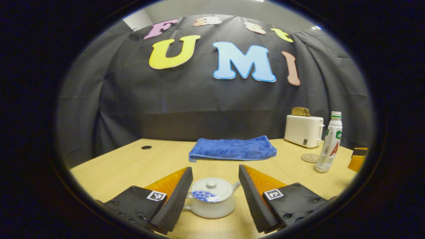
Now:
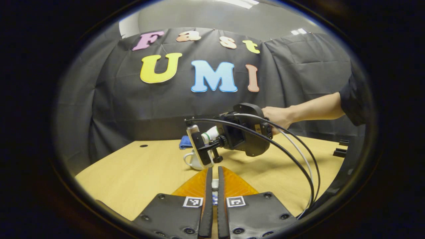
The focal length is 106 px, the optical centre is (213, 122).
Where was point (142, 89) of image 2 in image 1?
[151, 76]
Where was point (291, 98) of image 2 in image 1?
[335, 97]
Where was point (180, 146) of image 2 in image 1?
[191, 156]
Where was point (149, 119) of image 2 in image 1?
[157, 114]
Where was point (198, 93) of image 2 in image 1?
[222, 80]
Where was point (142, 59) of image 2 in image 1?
[153, 45]
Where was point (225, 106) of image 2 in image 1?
[261, 100]
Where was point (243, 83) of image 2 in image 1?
[282, 73]
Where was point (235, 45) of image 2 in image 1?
[264, 31]
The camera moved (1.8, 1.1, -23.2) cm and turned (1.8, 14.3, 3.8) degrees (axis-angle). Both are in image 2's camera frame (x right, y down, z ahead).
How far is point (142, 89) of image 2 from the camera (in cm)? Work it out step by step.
Same point in image 1: (151, 76)
Lens distortion: too large to triangulate
Depth by eye ≈ 66.3 cm
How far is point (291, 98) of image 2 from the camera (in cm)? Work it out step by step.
Same point in image 1: (335, 97)
Lens distortion: too large to triangulate
Depth by eye ≈ 76.8 cm
